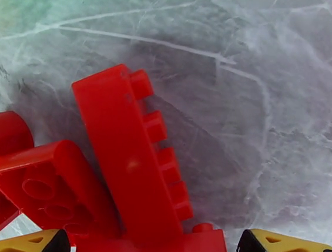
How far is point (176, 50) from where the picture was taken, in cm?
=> 11 cm
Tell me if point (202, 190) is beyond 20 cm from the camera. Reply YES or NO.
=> NO
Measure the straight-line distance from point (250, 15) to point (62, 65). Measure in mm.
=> 92 mm
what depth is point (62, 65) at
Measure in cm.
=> 11 cm
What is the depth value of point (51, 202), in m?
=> 0.08 m
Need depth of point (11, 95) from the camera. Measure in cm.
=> 11 cm
